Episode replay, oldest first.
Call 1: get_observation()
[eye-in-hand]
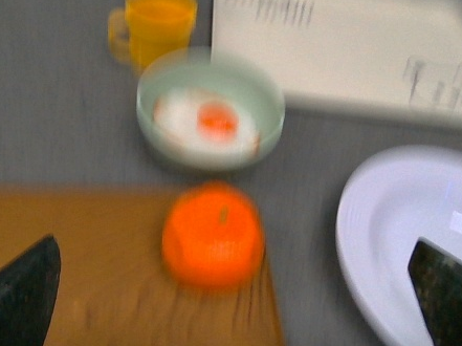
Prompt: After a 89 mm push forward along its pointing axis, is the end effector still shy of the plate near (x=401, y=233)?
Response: yes

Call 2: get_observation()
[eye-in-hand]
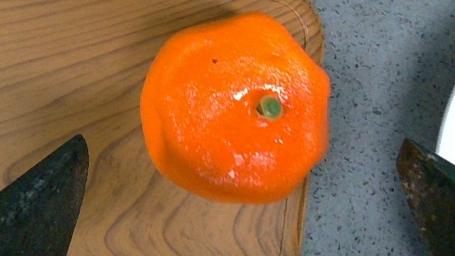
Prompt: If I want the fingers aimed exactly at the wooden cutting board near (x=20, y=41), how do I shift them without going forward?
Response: left 93 mm and up 0 mm

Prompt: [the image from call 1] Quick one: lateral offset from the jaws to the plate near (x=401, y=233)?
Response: right 181 mm

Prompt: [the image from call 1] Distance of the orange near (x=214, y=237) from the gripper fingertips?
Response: 184 mm

